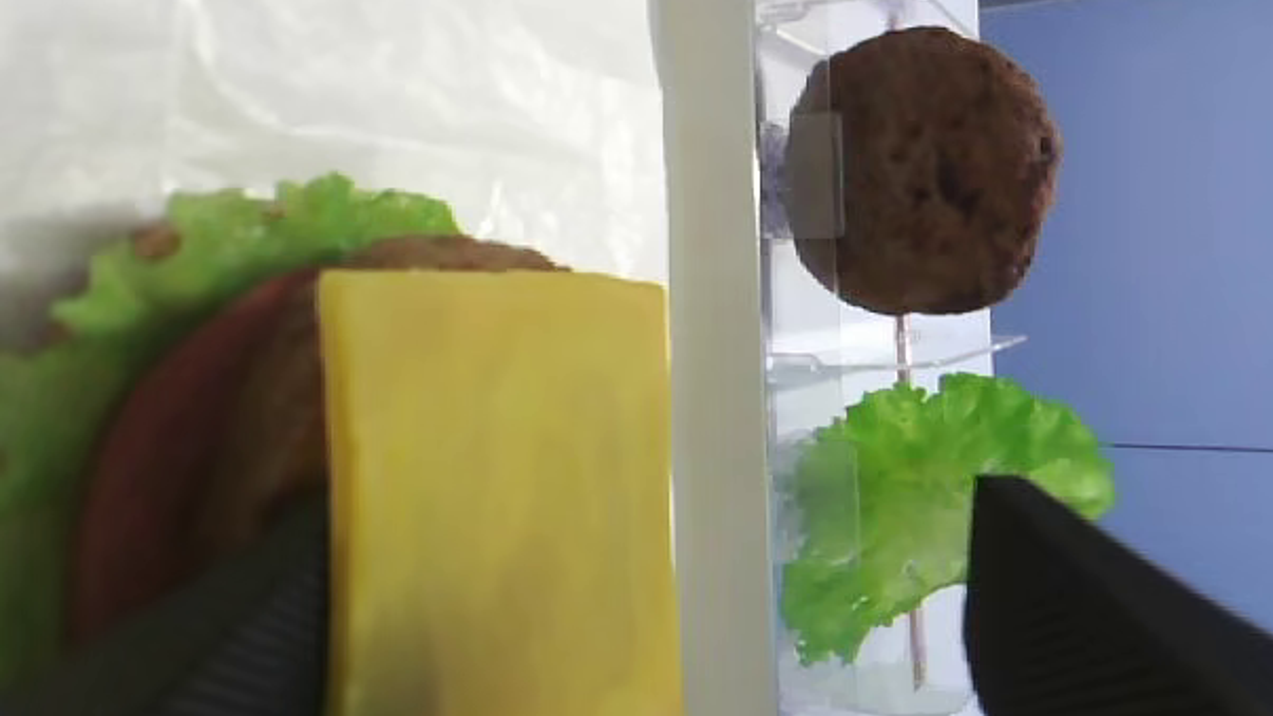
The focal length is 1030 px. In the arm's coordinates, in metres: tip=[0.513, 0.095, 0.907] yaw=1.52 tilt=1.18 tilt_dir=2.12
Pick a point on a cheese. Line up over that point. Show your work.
Cheese: at (497, 550)
Going straight down, the gripper lands at: (481, 544)
Error right in the image: about 0.004 m
Error up in the image: about -0.001 m
Image right, in the arm's axes = (cos(yaw), sin(yaw)) = (cos(1.52), sin(1.52)) = (0.051, 0.999)
Image up, in the arm's axes = (-sin(yaw), cos(yaw)) = (-0.999, 0.051)
Move = error right * image right + error up * image up = 0.004 * (0.051, 0.999) + (-0.001) * (-0.999, 0.051) = (0.001, 0.004) m
Goal = tip + move = (0.513, 0.095) + (0.001, 0.004) = (0.514, 0.099) m
Distance to move = sqrt(0.001^2 + 0.004^2) = 0.004 m
Lined up to begin with (within 0.02 m)? 0.004 < 0.02, so yes
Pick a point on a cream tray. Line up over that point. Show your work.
Cream tray: at (708, 273)
Going straight down, the gripper lands at: (481, 544)
Error right in the image: about 0.139 m
Error up in the image: about 0.064 m
Image right, in the arm's axes = (cos(yaw), sin(yaw)) = (cos(1.52), sin(1.52)) = (0.051, 0.999)
Image up, in the arm's axes = (-sin(yaw), cos(yaw)) = (-0.999, 0.051)
Move = error right * image right + error up * image up = 0.139 * (0.051, 0.999) + 0.064 * (-0.999, 0.051) = (-0.057, 0.142) m
Goal = tip + move = (0.513, 0.095) + (-0.057, 0.142) = (0.456, 0.237) m
Distance to move = sqrt((-0.057)^2 + 0.142^2) = 0.153 m
Lined up to begin with (within 0.02 m)? 0.153 >= 0.02, so no
